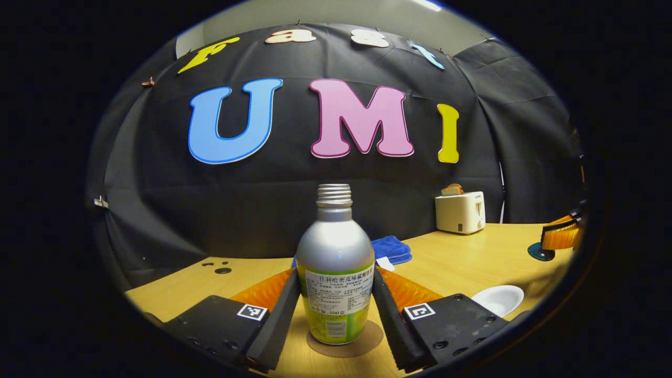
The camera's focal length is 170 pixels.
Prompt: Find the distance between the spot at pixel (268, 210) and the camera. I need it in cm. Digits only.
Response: 43.3

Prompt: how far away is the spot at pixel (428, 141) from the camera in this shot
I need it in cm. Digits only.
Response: 54.8

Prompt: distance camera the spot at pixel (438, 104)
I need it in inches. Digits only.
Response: 21.3

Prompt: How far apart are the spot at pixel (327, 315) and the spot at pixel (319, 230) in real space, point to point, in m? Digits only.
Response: 0.080

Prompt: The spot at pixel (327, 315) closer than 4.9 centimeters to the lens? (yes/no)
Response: no

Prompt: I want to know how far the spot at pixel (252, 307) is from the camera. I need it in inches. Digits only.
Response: 2.4

